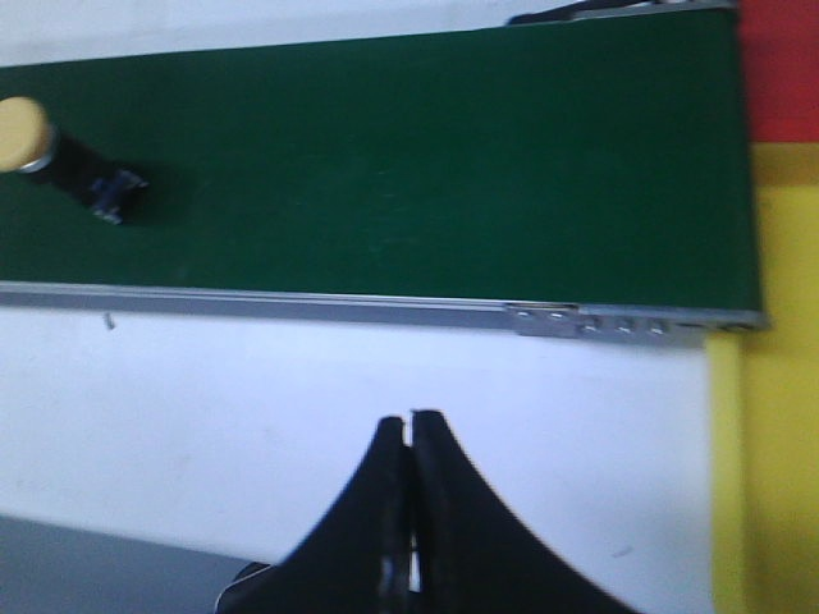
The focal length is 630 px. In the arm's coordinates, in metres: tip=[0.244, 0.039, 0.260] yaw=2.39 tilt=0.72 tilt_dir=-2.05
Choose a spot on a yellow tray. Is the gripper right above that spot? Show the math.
Yellow tray: at (763, 371)
Going straight down, the gripper lands at: (525, 492)
Offset right in the image ≈ 0.124 m
Offset up in the image ≈ 0.057 m
Image right, in the arm's axes = (cos(yaw), sin(yaw)) = (cos(2.39), sin(2.39)) = (-0.731, 0.683)
Image up, in the arm's axes = (-sin(yaw), cos(yaw)) = (-0.683, -0.731)
Move = offset right · image right + offset up · image up = 0.124 · (-0.731, 0.683) + 0.057 · (-0.683, -0.731) = (-0.130, 0.043) m
Target = tip + move = (0.244, 0.039) + (-0.130, 0.043) = (0.114, 0.082) m
Length of the move = √((-0.130)² + 0.043²) = 0.137 m
Lined up (within 0.02 m)? 0.137 ≥ 0.02, so no
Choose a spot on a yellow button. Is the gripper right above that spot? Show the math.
Yellow button: at (23, 120)
Going straight down, the gripper lands at: (525, 492)
Offset right in the image ≈ -0.218 m
Offset up in the image ≈ 0.174 m
Image right, in the arm's axes = (cos(yaw), sin(yaw)) = (cos(2.39), sin(2.39)) = (-0.731, 0.683)
Image up, in the arm's axes = (-sin(yaw), cos(yaw)) = (-0.683, -0.731)
Move = offset right · image right + offset up · image up = -0.218 · (-0.731, 0.683) + 0.174 · (-0.683, -0.731) = (0.041, -0.276) m
Target = tip + move = (0.244, 0.039) + (0.041, -0.276) = (0.285, -0.237) m
Length of the move = √(0.041² + (-0.276)²) = 0.279 m
Lined up (within 0.02 m)? 0.279 ≥ 0.02, so no
